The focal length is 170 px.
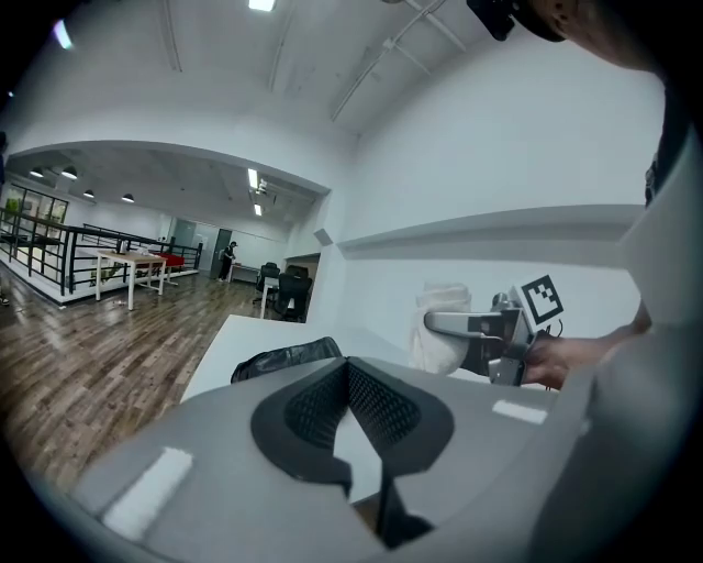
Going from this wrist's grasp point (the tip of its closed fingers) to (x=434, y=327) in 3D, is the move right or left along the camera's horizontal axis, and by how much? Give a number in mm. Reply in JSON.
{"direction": "right", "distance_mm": 112}

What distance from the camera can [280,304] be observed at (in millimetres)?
2436

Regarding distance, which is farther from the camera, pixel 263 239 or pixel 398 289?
pixel 263 239

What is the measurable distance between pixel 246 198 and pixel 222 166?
6.007 ft

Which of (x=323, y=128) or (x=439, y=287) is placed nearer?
(x=439, y=287)

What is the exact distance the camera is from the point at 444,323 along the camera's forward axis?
200mm

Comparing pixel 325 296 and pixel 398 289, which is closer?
pixel 398 289

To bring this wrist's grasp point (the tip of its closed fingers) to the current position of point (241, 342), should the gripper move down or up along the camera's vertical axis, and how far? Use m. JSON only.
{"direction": "down", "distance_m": 0.216}

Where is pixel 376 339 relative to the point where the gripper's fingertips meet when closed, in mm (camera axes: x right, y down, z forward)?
(192, 364, 977)

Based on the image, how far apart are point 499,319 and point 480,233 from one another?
0.73 metres

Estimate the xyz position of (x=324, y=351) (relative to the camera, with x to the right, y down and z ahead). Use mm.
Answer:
(-68, 222, 478)

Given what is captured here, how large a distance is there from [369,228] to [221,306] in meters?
3.30

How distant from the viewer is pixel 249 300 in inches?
153.34

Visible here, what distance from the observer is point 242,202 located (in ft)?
16.40

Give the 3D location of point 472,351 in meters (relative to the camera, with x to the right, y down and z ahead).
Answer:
(0.184, 0.107, 0.197)

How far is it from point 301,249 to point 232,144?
263.2cm

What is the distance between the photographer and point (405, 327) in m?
0.98

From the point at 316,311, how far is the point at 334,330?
31.78 inches

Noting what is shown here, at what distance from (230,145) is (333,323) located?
2305 mm

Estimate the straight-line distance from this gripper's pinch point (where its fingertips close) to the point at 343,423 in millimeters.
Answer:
387

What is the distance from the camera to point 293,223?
5738mm

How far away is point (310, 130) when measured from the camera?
164.0cm

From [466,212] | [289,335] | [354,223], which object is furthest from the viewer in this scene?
[354,223]

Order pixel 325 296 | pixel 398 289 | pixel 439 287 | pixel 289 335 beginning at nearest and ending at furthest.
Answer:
pixel 439 287
pixel 289 335
pixel 398 289
pixel 325 296

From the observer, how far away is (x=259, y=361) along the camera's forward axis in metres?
0.46

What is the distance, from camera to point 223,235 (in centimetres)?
487.4

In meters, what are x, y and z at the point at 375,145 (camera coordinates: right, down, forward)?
(0.306, -1.439, 1.509)
